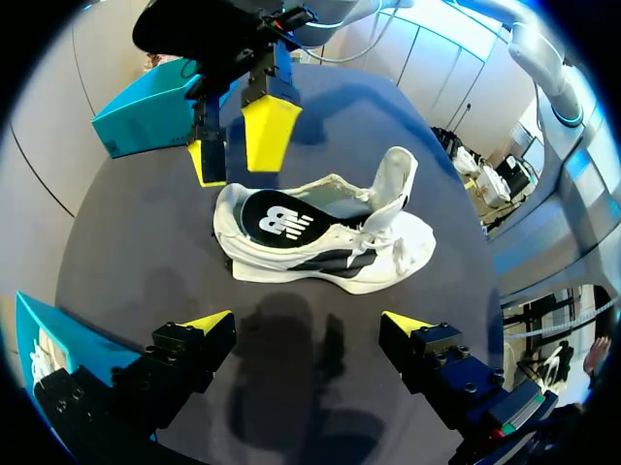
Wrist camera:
### In terms of depth, which comes first from the camera: the dark insole at (277,221) or the point at (457,108)?
The dark insole at (277,221), it seems.

### Estimate the real-world distance between the point at (382,74) and the dark insole at (277,221). No need to be exact.
Close to 2211mm.

### Estimate depth: the point at (355,347). No need to be exact.
Its depth is about 230mm.

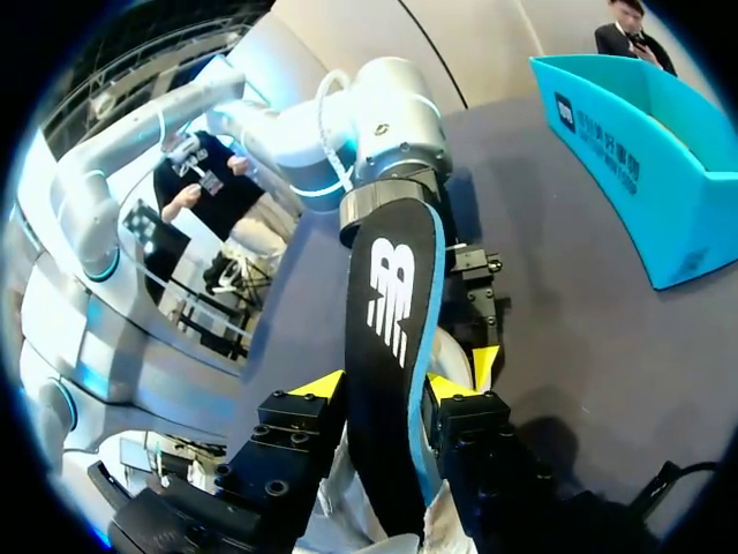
### In terms of depth, which comes first from the camera: the black foam insole at (392,278) or the point at (292,480)?
The point at (292,480), it seems.

### Estimate the real-world distance between the point at (436,240) and the black foam insole at (392,278). No need to be exact.
Close to 26mm.

### Estimate depth: the point at (548,110). No need to be exact.
Its depth is about 266mm.

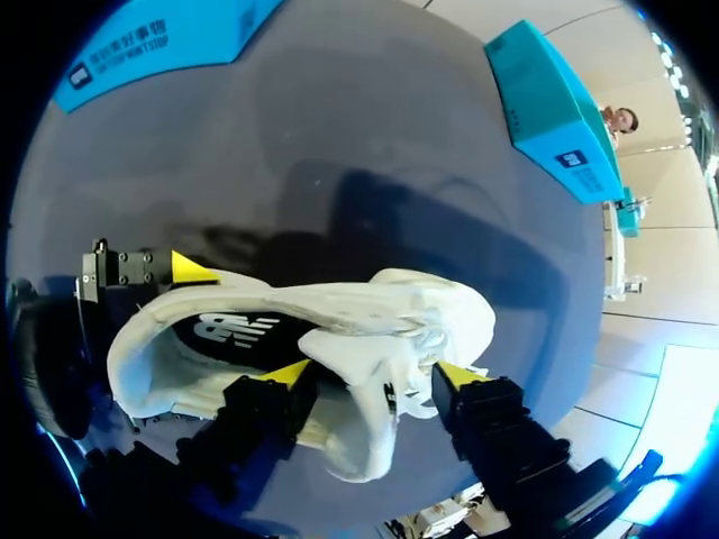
### In terms of depth, which comes first from the camera: the point at (460,110) or the point at (287,404)?
The point at (287,404), it seems.

### Estimate the real-world distance between the point at (194,161) and the point at (460,110). No need to be exact.
Close to 320mm.

### Estimate depth: the point at (455,147). No need to be exact.
Its depth is about 246mm.

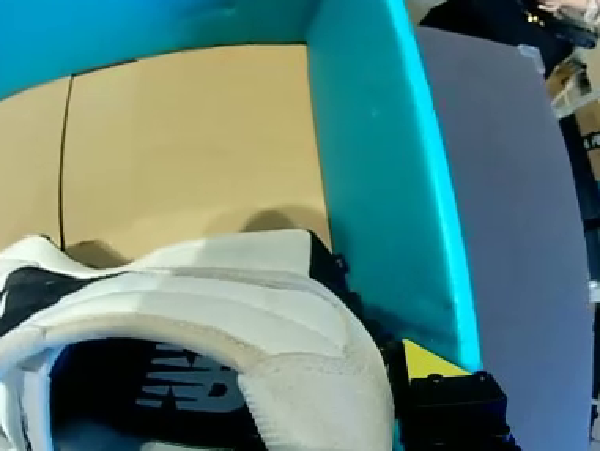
### In terms of depth, which comes first from the camera: the point at (580,382) or the point at (238,199)?
The point at (238,199), it seems.

### Estimate the real-world distance between the point at (432,404) and the point at (553,286). No need to be exact.
Close to 315mm.

### Estimate depth: the point at (528,333). No need to be exact.
Its depth is about 264mm.

